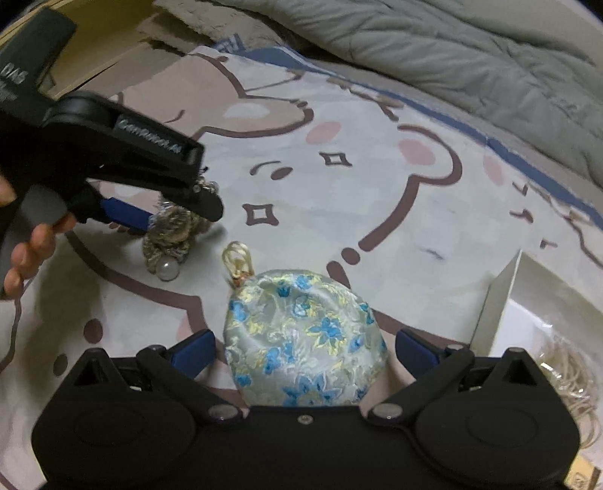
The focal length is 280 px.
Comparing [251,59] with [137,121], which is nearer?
[137,121]

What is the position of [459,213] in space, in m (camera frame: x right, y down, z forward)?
(0.145, -0.045, 0.237)

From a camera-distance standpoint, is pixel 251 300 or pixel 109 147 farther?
pixel 251 300

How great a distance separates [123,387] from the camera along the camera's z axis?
5.6 centimetres

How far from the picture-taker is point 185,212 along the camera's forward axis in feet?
0.616

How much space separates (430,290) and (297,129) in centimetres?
22.6

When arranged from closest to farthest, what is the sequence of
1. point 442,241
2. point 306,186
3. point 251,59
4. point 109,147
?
point 109,147, point 442,241, point 306,186, point 251,59

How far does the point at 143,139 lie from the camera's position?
0.341 feet

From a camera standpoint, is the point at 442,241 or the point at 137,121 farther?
the point at 442,241

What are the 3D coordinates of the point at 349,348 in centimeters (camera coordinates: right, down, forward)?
(2.2, 4.6, 14.4)

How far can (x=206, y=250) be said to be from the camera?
0.210m

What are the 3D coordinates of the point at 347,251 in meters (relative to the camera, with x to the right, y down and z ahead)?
(0.030, -0.007, 0.212)

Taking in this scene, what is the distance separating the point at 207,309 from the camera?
0.183m

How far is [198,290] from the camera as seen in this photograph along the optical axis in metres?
0.190

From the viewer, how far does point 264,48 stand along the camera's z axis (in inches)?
16.08

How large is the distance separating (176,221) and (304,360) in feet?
0.424

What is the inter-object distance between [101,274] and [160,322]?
82mm

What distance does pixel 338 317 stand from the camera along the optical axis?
149 millimetres

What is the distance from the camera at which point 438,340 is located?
177 mm

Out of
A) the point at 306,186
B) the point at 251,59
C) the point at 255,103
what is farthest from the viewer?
the point at 251,59

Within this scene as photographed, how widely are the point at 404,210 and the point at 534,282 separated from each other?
0.431 feet

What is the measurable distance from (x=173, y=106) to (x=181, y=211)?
0.285m

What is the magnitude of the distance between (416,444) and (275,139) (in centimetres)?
30.5
